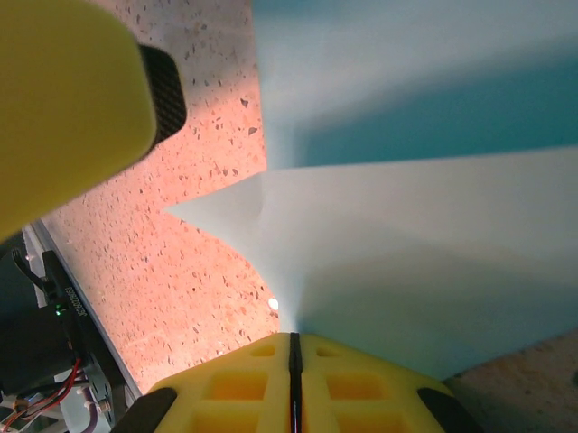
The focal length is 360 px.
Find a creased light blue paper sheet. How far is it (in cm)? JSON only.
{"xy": [436, 265], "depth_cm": 6.2}
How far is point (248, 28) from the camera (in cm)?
8.5
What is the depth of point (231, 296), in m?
0.118
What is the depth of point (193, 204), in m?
0.121
